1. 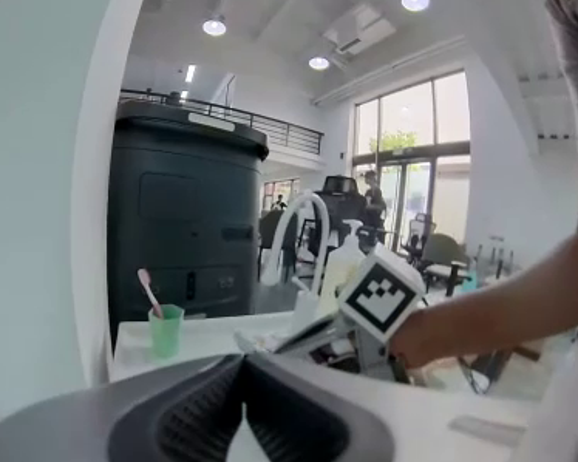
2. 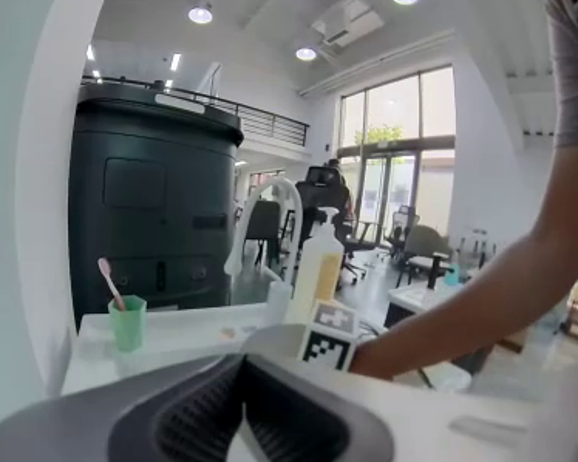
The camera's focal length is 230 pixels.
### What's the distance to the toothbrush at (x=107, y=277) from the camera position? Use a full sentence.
The toothbrush at (x=107, y=277) has a depth from the camera of 0.355 m.

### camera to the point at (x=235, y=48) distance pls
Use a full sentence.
As far as I can tell, the point at (x=235, y=48) is 5.022 m from the camera.

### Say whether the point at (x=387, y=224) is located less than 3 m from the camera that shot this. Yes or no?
no

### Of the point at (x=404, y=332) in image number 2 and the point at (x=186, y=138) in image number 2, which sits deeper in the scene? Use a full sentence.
Ranking the point at (x=404, y=332) in image number 2 and the point at (x=186, y=138) in image number 2 by depth, the farther comes out as the point at (x=186, y=138) in image number 2.

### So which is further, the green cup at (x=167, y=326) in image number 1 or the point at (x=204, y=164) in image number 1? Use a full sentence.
Between the green cup at (x=167, y=326) in image number 1 and the point at (x=204, y=164) in image number 1, the more distant from the lens is the point at (x=204, y=164) in image number 1.

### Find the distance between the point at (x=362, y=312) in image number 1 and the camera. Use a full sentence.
The point at (x=362, y=312) in image number 1 sits 0.229 m from the camera.

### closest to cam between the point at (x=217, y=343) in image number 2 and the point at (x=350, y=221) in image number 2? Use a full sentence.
Of the point at (x=350, y=221) in image number 2 and the point at (x=217, y=343) in image number 2, the one nearer the lens is the point at (x=217, y=343) in image number 2.

